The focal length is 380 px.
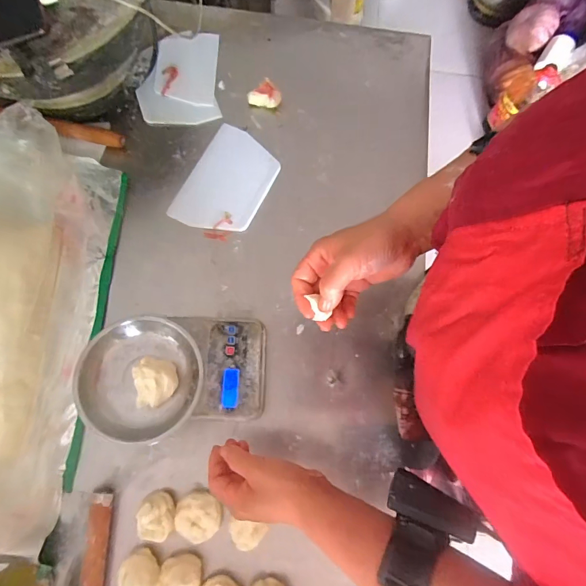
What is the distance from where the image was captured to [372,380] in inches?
21.80

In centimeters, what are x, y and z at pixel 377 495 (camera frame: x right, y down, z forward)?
(11.2, 26.9, 50.6)

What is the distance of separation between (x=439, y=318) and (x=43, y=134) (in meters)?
0.61

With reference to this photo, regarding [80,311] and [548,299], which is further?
[80,311]

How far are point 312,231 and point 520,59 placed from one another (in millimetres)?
1664

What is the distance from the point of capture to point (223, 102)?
0.68 meters

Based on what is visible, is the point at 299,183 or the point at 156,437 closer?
the point at 156,437

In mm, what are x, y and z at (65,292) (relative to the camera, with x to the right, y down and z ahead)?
(-335, -1, 554)

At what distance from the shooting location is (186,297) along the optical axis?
57.4 centimetres

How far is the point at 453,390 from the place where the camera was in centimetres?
20.2

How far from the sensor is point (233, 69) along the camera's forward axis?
69.4 cm

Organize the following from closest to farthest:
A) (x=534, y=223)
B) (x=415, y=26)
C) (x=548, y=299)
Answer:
1. (x=548, y=299)
2. (x=534, y=223)
3. (x=415, y=26)

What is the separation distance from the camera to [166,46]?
68.1 cm

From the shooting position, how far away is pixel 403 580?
291mm

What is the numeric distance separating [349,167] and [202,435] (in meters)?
0.49

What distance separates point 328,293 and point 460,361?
14.9 cm

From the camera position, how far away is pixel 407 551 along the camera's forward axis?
30.7cm

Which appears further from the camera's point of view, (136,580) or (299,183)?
(299,183)

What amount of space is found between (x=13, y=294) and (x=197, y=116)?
0.40 m

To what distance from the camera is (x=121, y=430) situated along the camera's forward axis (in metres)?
0.45

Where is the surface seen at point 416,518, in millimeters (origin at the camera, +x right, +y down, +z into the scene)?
(102, 187, 316)

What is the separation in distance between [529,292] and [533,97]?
5.897ft

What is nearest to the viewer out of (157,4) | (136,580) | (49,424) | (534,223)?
(534,223)
